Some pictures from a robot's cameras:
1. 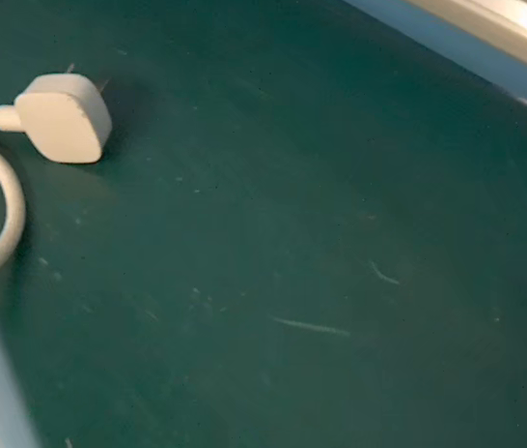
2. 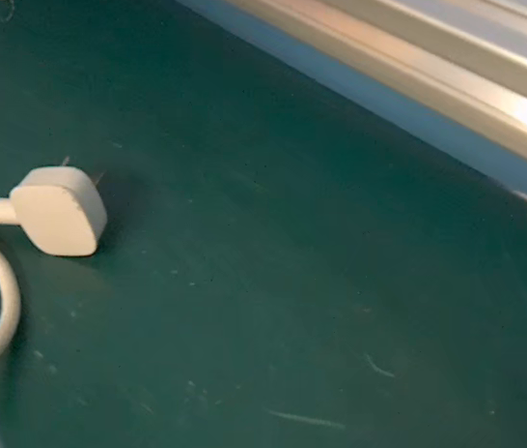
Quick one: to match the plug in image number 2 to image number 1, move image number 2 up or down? up
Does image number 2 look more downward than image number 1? no
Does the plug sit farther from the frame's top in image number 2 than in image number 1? yes
